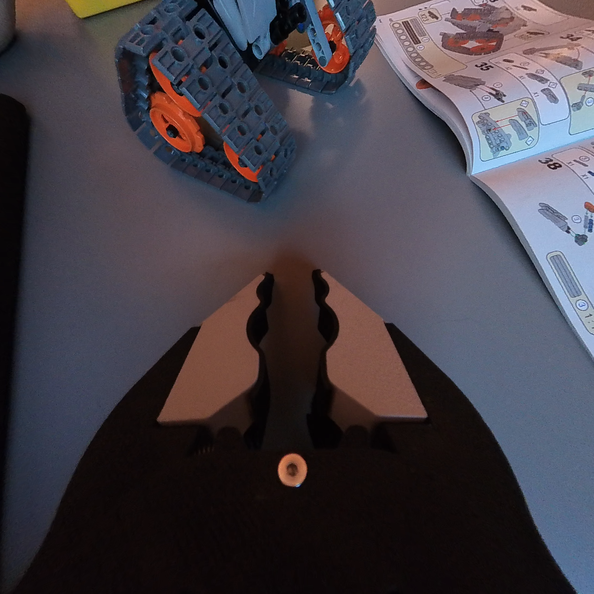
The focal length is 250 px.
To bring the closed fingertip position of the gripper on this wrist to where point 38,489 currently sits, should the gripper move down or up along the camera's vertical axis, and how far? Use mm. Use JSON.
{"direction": "down", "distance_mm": 115}

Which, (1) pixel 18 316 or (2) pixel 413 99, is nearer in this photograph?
(1) pixel 18 316

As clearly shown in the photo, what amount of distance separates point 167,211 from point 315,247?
0.368ft

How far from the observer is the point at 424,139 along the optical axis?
0.588ft

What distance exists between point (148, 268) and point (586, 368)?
0.256 m

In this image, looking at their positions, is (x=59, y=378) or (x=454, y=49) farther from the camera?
(x=454, y=49)

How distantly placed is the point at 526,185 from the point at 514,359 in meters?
0.107

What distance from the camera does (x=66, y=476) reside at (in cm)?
13.3

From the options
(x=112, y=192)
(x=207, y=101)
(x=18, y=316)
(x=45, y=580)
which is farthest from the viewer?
(x=112, y=192)

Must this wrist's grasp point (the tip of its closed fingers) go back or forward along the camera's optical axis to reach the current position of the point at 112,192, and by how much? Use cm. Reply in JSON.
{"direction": "forward", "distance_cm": 3.8}

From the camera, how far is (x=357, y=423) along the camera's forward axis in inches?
2.61

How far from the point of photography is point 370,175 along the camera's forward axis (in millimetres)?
174

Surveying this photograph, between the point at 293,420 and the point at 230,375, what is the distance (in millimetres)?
73

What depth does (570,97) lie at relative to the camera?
15.4cm

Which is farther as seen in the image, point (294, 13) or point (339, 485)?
point (294, 13)

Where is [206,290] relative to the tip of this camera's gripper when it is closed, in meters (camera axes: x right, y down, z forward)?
(-0.056, 0.009, 0.007)

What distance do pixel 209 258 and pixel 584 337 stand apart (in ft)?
0.708

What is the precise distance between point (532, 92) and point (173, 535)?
0.264 metres

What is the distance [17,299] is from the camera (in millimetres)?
170

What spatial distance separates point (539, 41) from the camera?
0.585 feet

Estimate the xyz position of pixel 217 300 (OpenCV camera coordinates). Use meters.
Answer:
(-0.050, 0.002, 0.157)

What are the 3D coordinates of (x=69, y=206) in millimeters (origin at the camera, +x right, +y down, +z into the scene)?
(-175, -69, 191)

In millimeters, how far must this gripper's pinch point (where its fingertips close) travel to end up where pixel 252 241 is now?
40

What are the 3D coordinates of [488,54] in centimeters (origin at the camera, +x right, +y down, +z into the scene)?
(14.1, -17.8, 18.3)

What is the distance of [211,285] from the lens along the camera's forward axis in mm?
161

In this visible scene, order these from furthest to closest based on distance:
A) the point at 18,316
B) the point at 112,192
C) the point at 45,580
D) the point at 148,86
the point at 112,192, the point at 18,316, the point at 148,86, the point at 45,580

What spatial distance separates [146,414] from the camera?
0.212 ft
